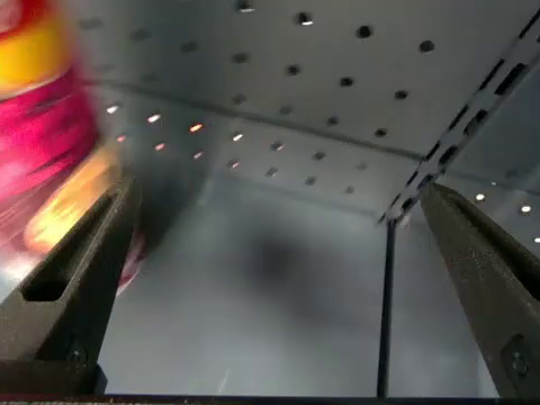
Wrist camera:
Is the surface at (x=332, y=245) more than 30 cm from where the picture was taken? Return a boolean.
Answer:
false
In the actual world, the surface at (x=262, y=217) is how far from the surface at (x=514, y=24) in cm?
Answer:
14.4 cm
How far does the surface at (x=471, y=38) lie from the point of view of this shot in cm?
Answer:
12.6 cm
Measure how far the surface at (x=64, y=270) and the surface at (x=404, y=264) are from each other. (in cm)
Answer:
17.9 cm
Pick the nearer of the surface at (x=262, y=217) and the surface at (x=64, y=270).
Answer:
the surface at (x=64, y=270)
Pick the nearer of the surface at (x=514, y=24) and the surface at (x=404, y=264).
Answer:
the surface at (x=514, y=24)
